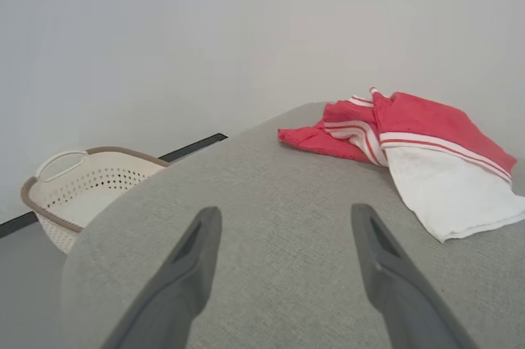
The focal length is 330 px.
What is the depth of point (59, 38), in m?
0.606
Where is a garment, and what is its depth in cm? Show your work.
Pixel: (406, 133)
Edge pixels: (335, 103), (521, 220)
Span in pixels = √((521 - 335)² + (220 - 103)²) = 220 px
Physical span ≈ 23.8 cm
Distance from the camera = focal length · physical span / span in pixels = 330 · 23.8 / 220 = 35.7 cm
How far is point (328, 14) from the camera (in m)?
0.724
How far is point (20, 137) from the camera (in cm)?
62.7
